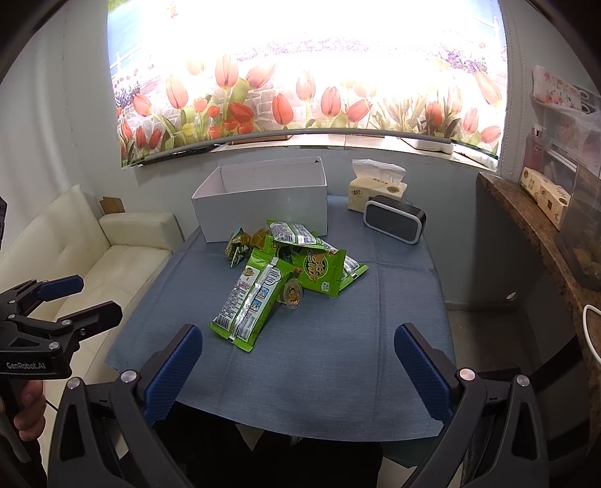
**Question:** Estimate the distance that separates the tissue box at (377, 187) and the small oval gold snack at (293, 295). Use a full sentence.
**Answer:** The tissue box at (377, 187) and the small oval gold snack at (293, 295) sit about 33.7 cm from each other.

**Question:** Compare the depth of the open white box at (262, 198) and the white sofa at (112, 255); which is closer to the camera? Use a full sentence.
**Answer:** Between the open white box at (262, 198) and the white sofa at (112, 255), the one more in the foreground is the open white box.

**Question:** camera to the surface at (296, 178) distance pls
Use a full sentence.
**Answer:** The range from the camera to the surface at (296, 178) is 61.9 cm.

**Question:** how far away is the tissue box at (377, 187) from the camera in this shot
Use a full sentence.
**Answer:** The photo places the tissue box at (377, 187) at a depth of 51.0 cm.

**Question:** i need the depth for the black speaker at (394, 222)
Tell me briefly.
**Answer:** The black speaker at (394, 222) sits 46.0 cm from the camera.

